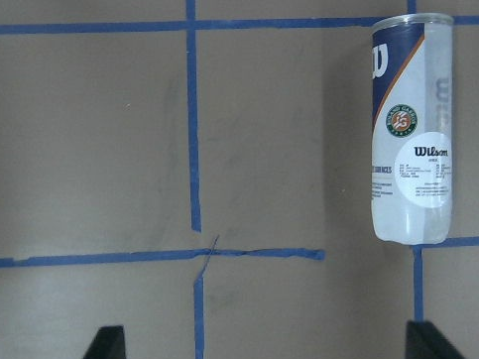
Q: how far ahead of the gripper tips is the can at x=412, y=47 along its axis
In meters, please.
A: Roughly 0.279 m ahead of the tips.
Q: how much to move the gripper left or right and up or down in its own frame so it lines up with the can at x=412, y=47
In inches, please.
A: The gripper should go 6.1 in to the right and 5.5 in up.
